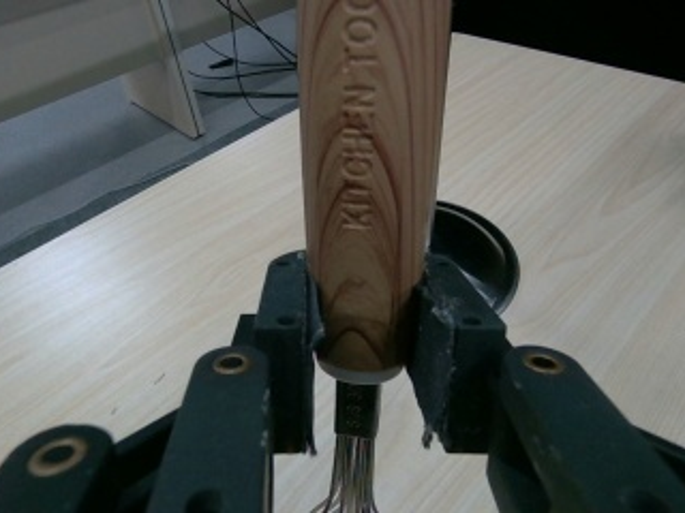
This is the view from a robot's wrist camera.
Operator: Let me check the distance from the wooden handle at pixel 375,180 to pixel 251,311. No need to be exact. Reply in plain English.
Robot: 27 cm
Operator: What's the depth to pixel 270,86? No need to be exact. Reply in plain English.
Robot: Around 194 cm.
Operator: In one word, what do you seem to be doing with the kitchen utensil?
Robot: Holding
Operator: Give me the depth of the wooden handle at pixel 375,180. No need to be exact. Reply in plain English.
Robot: Around 8 cm.
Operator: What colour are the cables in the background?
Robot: Black
Operator: Which is nearer in depth, pixel 251,311 or pixel 240,182? Reply in plain English.
Robot: Pixel 251,311 is in front.
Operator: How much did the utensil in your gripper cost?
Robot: Can't tell from the photo
